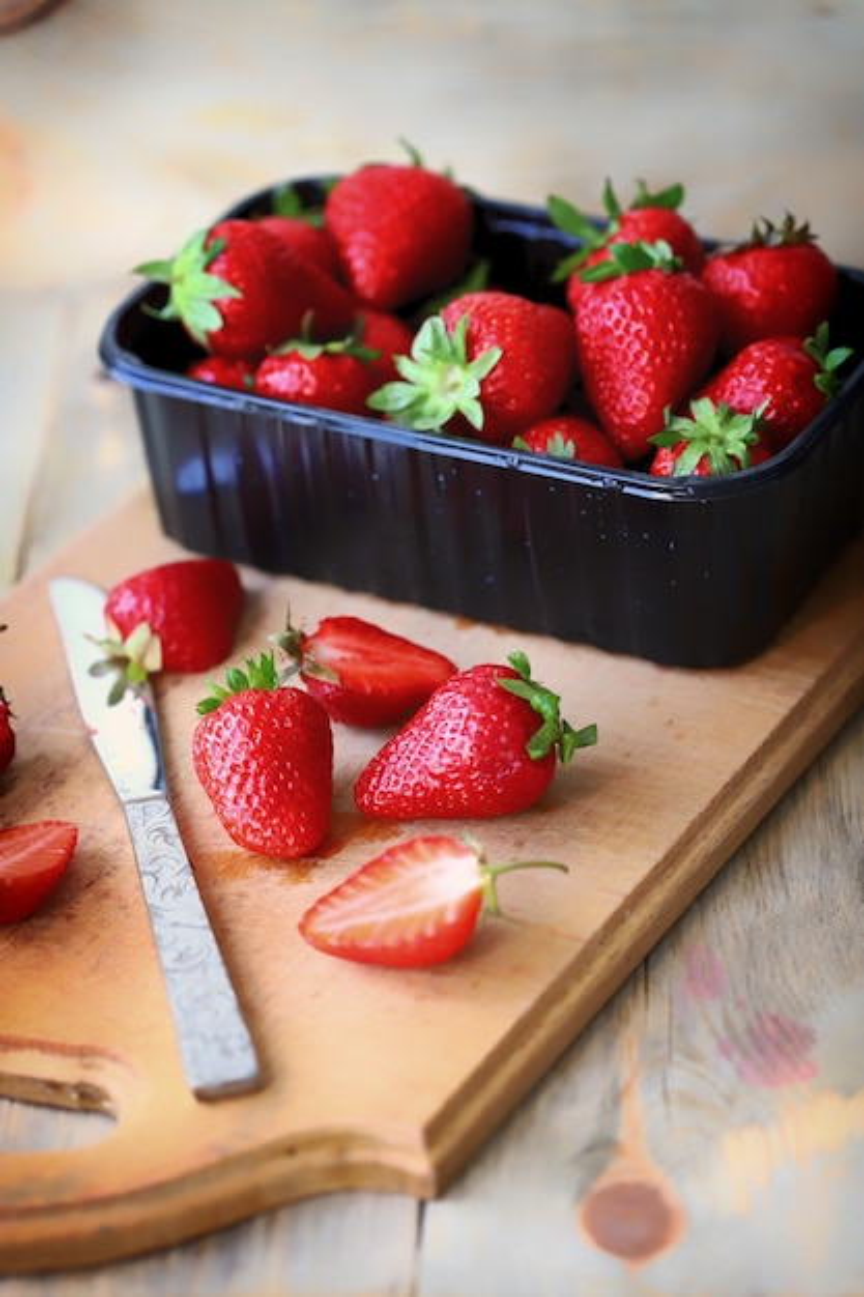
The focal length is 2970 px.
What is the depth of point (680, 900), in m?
0.782
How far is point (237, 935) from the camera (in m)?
0.770
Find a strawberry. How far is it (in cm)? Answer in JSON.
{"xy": [409, 904], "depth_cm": 74.0}
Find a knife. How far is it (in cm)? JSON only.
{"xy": [156, 854], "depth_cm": 78.7}
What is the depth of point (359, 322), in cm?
92.0
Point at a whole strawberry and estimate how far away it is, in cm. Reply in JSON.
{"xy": [473, 748], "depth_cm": 78.2}
